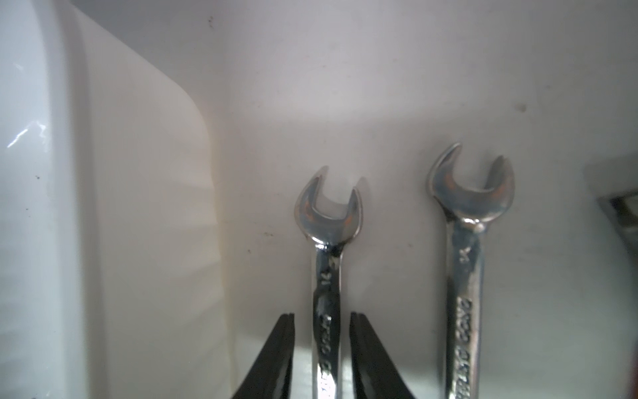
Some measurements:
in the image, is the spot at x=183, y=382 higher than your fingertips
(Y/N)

N

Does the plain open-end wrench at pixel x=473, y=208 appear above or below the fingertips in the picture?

Above

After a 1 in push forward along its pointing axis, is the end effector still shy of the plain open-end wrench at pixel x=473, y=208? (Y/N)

N

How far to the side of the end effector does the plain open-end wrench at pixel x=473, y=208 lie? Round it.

Right by 6 cm

